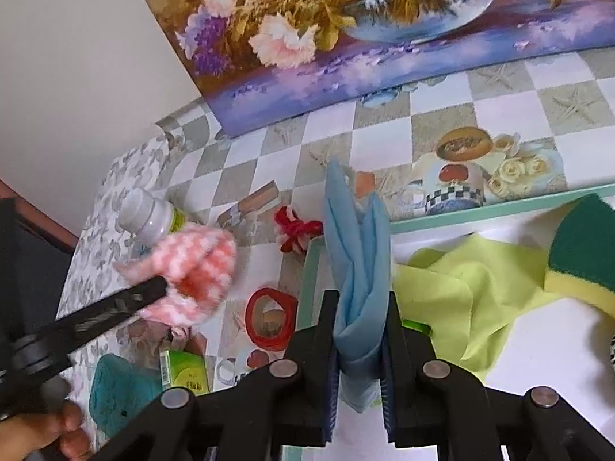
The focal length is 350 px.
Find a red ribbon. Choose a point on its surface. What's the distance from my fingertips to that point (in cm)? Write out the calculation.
Where the fingertips would meet: pixel (357, 304), depth ≈ 12.9 cm
Red ribbon: pixel (298, 231), depth ≈ 31.7 cm
Ahead = object depth - fingertip depth = 31.7 - 12.9 = 18.8 cm
Right of the fingertips ≈ -5.2 cm
Down from the fingertips ≈ -1.4 cm
Total distance = √(ahead² + right² + down²) = √(18.8² + (-5.2)² + (-1.4)²) = 19.6 cm
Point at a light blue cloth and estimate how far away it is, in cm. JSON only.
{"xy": [352, 247], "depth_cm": 11.4}
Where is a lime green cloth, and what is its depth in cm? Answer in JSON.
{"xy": [470, 291], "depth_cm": 21.6}
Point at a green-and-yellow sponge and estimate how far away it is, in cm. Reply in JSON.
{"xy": [611, 262], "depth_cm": 16.7}
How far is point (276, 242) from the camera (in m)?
0.352
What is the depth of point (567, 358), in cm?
18.8
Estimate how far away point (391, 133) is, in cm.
35.5
